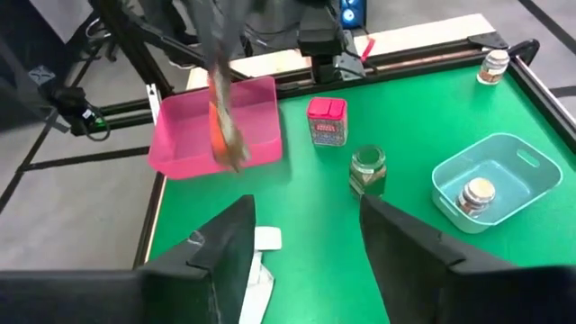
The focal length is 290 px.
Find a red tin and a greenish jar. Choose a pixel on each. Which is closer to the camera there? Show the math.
Red tin: pixel (327, 121), depth ≈ 51.6 cm
Greenish jar: pixel (367, 171), depth ≈ 40.2 cm
Compare the depths: 40.2 < 51.6
Answer: greenish jar
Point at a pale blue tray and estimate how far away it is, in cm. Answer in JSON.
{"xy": [531, 166], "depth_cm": 42.8}
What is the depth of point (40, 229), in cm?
160.9
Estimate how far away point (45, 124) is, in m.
2.145
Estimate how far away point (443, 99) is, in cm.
58.3
